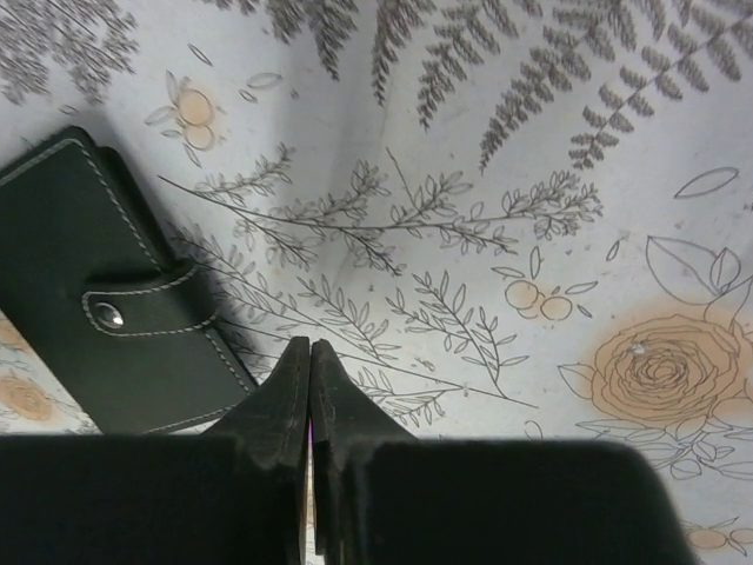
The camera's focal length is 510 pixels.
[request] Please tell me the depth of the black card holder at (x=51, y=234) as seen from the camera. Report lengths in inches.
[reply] 6.1in
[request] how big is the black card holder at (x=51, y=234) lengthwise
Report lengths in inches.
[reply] 4.1in
